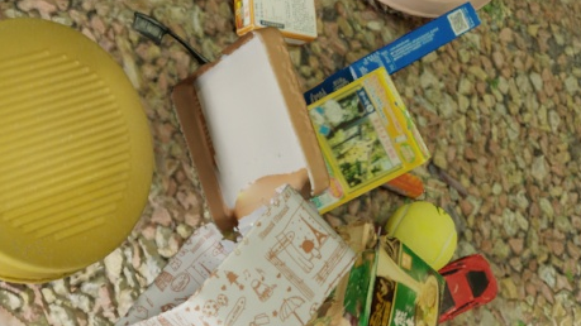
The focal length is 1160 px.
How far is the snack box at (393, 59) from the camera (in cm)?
104.7
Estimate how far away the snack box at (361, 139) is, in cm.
97.3
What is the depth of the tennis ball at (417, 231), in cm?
103.1
